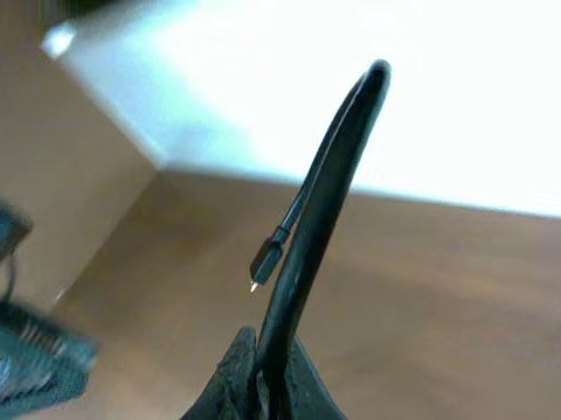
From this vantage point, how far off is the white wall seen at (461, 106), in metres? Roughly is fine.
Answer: roughly 0.44 metres
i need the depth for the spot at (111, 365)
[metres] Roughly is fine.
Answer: roughly 0.68 metres
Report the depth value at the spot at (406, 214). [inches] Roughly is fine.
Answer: roughly 24 inches
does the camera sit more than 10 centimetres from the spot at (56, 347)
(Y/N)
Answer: Y
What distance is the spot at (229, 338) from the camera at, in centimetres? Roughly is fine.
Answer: roughly 61 centimetres
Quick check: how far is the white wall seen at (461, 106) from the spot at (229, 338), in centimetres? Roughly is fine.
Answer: roughly 47 centimetres
